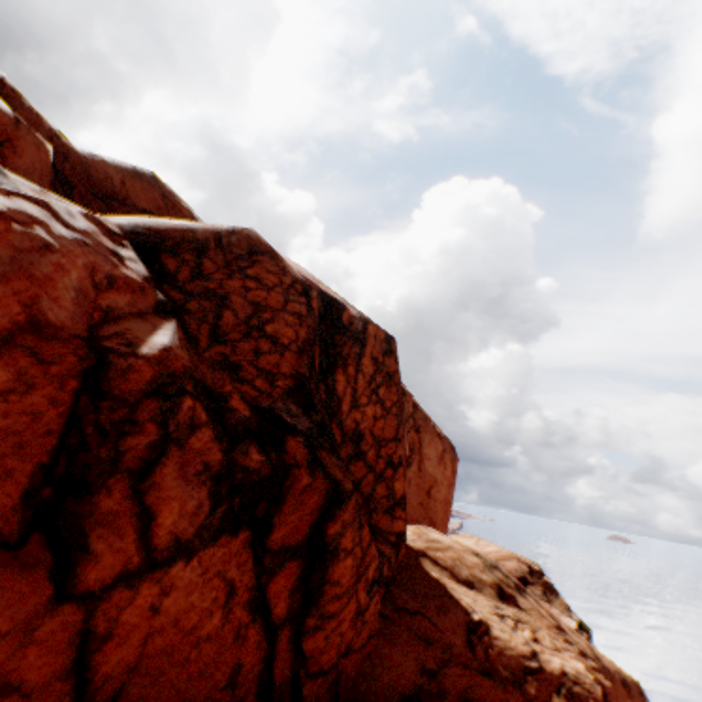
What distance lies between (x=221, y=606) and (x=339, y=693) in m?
4.14

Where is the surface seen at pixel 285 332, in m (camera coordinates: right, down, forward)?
(-1.14, -0.29, 10.06)

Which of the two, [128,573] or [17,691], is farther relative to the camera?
[128,573]

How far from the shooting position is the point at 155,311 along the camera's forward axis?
8.47 m

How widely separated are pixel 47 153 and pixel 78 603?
17.5 meters

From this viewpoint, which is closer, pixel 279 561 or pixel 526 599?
pixel 279 561

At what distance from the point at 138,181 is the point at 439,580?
20413 millimetres

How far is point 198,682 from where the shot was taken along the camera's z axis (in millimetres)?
7328

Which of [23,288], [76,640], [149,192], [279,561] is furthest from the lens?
[149,192]

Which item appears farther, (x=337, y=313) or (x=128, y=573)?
(x=337, y=313)

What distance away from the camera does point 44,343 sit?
6.54 metres

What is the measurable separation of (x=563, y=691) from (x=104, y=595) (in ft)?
36.5

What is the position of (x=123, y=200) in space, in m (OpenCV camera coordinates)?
(-9.64, -6.31, 24.68)

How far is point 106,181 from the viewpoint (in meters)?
23.9

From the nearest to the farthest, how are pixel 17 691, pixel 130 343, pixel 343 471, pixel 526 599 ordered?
pixel 17 691 < pixel 130 343 < pixel 343 471 < pixel 526 599

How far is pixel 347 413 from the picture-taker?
482 inches

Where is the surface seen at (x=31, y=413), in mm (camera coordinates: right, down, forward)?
(-3467, 671, 6060)

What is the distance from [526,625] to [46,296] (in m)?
14.1

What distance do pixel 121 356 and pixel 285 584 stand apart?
14.2 feet

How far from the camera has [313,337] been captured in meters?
10.6

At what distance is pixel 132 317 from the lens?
8028 mm

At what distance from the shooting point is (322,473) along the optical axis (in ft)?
29.3

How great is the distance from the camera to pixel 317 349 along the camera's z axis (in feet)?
36.7
